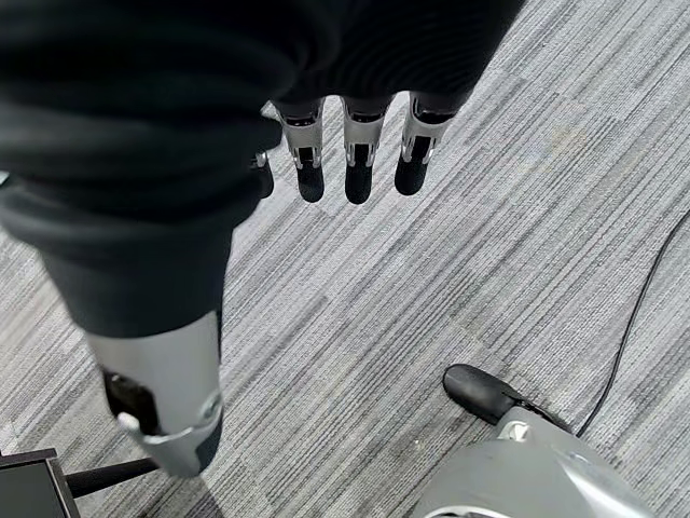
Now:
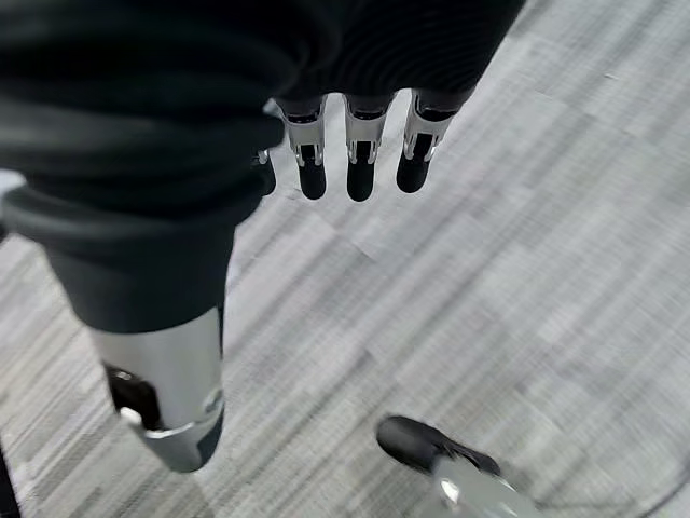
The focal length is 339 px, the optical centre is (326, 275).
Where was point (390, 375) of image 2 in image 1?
[343, 311]
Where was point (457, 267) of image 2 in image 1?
[402, 213]
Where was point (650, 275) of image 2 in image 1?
[566, 208]
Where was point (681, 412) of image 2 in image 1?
[595, 323]
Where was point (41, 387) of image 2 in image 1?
[25, 353]
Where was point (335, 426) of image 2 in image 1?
[295, 361]
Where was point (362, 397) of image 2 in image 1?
[319, 333]
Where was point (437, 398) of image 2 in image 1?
[383, 328]
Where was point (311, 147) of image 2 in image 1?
on the gripper
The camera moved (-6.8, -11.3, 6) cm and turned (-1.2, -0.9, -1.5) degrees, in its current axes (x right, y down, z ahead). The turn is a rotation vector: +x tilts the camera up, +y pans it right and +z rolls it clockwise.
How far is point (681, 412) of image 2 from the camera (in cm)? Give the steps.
Match in image 1: (595, 323)
Lens distortion: small
Without the rotation = (595, 323) rotated by (1.2, 0.9, 1.5) degrees = (602, 323)
Parallax in y = 323 - 412 = -89 px
Pixels from centre = 323 - 275 = 48 px
Depth = (focal length × move down - pixels from centre × move ahead) / parallax = (339 × (-11.3) - 48 × 6) / (-89) = (-3830.7 - 288) / (-89) = -4118.7 / (-89) = 46.3 cm
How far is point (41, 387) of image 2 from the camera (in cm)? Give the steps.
Match in image 1: (25, 353)
Lens distortion: small
Without the rotation = (25, 353) rotated by (1.2, 0.9, 1.5) degrees = (34, 337)
Parallax in y = 337 - 387 = -50 px
Pixels from centre = 337 - 275 = 62 px
Depth = (focal length × move down - pixels from centre × move ahead) / parallax = (339 × (-11.3) - 62 × 6) / (-50) = (-3830.7 - 372) / (-50) = -4202.7 / (-50) = 84.1 cm
